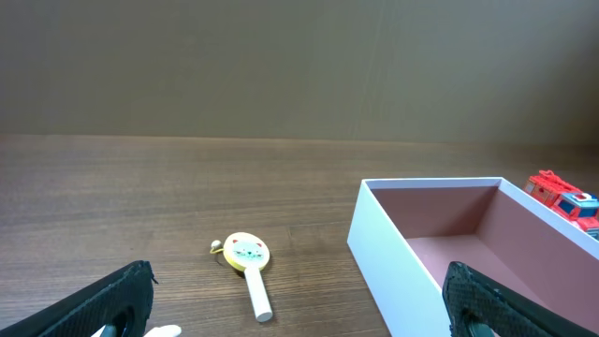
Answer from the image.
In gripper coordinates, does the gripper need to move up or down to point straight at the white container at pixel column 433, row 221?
It's down.
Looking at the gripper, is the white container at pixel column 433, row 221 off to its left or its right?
Easy: right.
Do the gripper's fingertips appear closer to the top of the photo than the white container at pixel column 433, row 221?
No.
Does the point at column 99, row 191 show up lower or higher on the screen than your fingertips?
The point at column 99, row 191 is higher in the camera image.
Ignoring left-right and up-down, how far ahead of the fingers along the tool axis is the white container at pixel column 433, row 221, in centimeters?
24.1 cm ahead.
